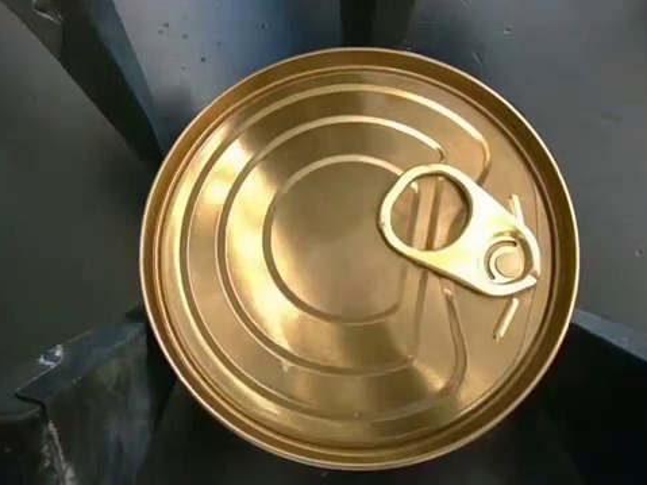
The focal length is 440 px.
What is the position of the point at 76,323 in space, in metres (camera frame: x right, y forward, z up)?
(-0.066, 0.117, -0.022)

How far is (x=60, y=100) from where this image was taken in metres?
0.139

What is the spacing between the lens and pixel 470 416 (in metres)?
0.076

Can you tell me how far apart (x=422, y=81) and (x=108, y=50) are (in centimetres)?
6.9

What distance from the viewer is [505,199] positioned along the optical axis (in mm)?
84

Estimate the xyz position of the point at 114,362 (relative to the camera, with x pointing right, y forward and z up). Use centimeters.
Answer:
(-3.6, 7.4, -2.0)

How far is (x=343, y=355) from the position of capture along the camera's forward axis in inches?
3.16

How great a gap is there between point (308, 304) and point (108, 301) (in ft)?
0.217

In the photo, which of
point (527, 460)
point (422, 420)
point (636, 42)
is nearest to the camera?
point (422, 420)

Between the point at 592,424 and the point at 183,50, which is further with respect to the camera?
the point at 183,50

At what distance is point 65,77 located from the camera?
142 millimetres

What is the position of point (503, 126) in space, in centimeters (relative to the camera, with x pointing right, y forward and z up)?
(3.5, 8.6, 2.3)

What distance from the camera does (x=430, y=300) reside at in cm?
8.1

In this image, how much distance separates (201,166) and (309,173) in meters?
0.021

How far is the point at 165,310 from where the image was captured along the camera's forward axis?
8.1 cm

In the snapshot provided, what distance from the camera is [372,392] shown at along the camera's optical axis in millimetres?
79

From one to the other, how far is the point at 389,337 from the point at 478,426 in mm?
21

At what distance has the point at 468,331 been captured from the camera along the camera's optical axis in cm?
8.0

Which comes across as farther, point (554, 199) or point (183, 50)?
point (183, 50)

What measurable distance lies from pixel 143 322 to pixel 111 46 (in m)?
0.061

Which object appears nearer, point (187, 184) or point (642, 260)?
point (187, 184)

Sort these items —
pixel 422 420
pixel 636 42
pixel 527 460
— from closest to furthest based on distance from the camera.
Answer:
pixel 422 420, pixel 527 460, pixel 636 42

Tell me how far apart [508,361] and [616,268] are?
57 mm
